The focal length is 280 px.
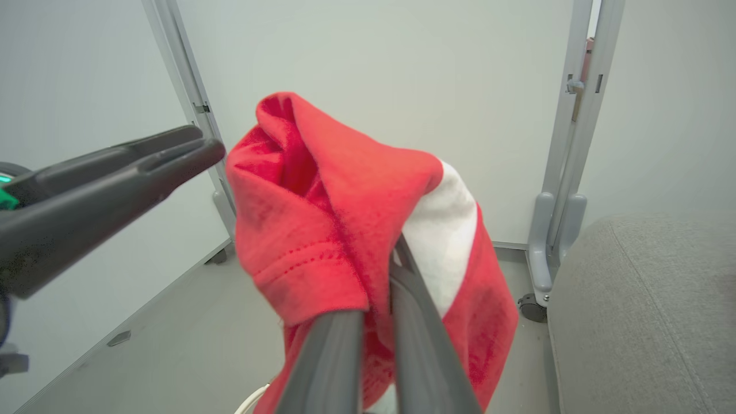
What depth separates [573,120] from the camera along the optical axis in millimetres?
595

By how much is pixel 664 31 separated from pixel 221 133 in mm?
1108

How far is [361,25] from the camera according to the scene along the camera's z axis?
63.4 centimetres

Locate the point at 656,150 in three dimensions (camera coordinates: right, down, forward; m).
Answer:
(0.602, -0.116, 0.559)

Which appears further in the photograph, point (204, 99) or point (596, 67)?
point (204, 99)

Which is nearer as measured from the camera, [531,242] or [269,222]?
[269,222]

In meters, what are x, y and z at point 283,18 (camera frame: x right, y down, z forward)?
(-0.205, -0.461, 0.680)

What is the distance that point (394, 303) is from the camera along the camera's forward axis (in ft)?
0.25

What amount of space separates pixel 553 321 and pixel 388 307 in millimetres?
530

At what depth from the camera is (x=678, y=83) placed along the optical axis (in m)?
0.50

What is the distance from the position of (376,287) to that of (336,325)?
0.01 metres

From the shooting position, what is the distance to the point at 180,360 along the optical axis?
65.9 cm

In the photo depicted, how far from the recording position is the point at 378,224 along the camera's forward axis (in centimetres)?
8.2

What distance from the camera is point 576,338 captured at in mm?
370

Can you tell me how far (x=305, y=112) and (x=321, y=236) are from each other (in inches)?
2.21

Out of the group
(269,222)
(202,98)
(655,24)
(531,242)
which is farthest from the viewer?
(202,98)

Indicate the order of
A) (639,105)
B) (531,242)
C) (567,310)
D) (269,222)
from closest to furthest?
(269,222)
(567,310)
(639,105)
(531,242)

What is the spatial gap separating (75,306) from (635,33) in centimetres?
124.6

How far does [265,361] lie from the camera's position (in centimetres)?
63.2

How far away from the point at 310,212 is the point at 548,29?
0.68m

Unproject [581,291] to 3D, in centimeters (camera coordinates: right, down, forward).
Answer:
(29.6, 11.8, 38.3)

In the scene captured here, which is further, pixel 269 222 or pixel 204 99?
pixel 204 99

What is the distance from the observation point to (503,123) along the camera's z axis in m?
0.64
